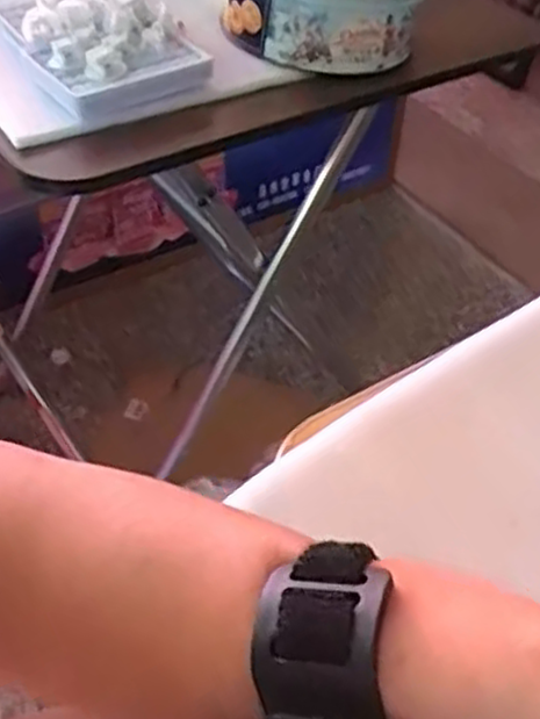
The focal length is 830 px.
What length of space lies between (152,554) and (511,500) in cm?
24.1

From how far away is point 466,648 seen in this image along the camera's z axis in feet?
0.69

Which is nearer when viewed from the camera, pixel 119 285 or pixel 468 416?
pixel 468 416

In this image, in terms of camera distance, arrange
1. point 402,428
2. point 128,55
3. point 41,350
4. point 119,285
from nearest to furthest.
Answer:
1. point 402,428
2. point 128,55
3. point 41,350
4. point 119,285

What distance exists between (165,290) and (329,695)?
1.40m

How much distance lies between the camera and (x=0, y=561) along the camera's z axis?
0.26 meters

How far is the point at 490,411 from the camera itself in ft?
1.38

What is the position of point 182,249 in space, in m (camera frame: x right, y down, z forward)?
(-0.165, -0.210, 1.584)

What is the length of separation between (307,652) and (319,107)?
597 mm

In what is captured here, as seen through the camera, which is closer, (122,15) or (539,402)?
(539,402)

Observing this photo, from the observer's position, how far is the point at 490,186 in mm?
1798

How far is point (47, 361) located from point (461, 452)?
109.9 centimetres

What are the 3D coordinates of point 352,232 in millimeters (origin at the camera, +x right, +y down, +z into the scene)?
(190, -290, 1898)

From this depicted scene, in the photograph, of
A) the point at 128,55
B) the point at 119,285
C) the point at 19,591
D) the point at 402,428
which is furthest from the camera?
the point at 119,285

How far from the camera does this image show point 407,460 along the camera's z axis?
412 mm

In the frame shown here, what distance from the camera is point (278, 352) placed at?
60.84 inches

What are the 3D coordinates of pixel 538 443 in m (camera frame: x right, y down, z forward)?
(0.141, 0.044, 0.431)

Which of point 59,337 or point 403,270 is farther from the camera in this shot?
point 403,270

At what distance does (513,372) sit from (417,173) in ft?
4.93

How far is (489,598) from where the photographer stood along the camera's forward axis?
0.22m

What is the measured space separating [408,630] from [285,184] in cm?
146.7

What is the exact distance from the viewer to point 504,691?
0.658 ft

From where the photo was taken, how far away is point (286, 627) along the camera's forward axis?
0.729ft
